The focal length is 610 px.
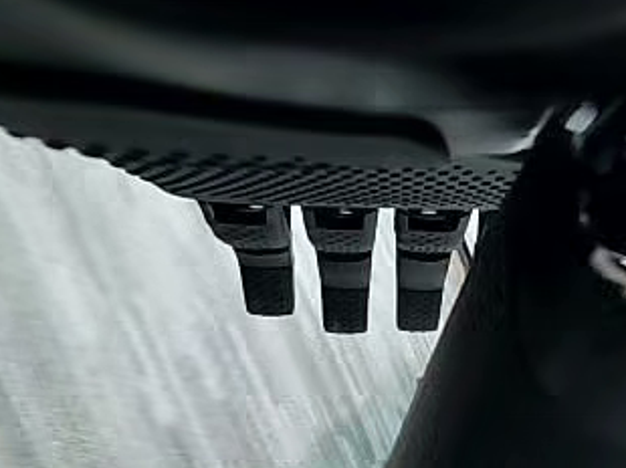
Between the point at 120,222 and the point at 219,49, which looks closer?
the point at 219,49

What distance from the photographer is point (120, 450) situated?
0.801 meters

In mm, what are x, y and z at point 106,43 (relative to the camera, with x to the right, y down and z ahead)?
(-16, -14, 54)

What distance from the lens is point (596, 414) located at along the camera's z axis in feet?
0.187

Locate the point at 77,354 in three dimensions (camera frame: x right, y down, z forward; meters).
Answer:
(-0.296, 0.156, 0.819)

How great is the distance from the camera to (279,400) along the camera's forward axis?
3.422 feet

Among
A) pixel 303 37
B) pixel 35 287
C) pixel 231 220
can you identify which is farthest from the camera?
pixel 35 287

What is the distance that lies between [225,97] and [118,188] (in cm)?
95.4

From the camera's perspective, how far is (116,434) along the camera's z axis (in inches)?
31.73

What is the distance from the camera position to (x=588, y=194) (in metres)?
0.059

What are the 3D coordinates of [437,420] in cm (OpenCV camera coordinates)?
(1.5, 2.3, 7.1)

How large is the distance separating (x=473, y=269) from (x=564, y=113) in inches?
0.75

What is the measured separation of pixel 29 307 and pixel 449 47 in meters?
0.833

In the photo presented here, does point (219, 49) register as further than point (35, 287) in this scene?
No

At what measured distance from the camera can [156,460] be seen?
2.729 ft

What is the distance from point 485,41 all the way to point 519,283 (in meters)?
0.024

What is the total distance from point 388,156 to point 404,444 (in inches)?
1.52

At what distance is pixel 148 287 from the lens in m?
0.942

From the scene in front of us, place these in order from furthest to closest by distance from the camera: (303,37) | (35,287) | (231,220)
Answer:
(35,287) → (231,220) → (303,37)

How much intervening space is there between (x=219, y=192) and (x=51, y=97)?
36mm

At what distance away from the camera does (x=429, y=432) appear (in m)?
0.073

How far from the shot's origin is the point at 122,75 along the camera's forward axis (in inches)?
2.24
